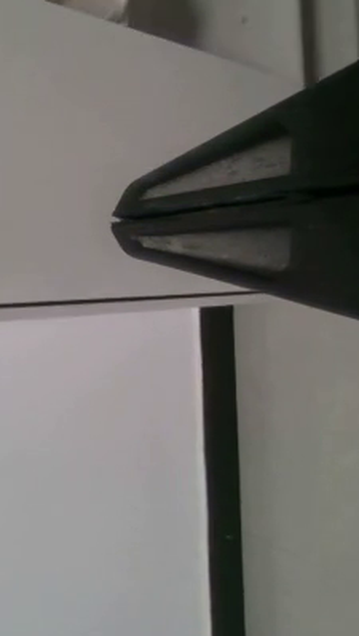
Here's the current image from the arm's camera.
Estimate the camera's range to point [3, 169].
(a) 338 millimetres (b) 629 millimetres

a

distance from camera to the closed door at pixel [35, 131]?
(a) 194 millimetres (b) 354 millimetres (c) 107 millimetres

b

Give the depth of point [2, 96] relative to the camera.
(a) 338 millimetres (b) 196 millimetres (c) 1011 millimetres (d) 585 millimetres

a

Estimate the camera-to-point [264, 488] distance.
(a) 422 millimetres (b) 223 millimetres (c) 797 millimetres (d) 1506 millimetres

c

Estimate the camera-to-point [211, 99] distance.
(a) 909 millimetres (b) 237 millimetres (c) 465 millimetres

c

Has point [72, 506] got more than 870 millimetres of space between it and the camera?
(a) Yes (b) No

b

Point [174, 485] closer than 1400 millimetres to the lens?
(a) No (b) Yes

b

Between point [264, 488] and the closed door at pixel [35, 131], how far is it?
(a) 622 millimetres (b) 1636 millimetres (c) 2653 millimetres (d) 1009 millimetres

a

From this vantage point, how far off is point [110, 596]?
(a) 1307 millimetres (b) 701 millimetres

b

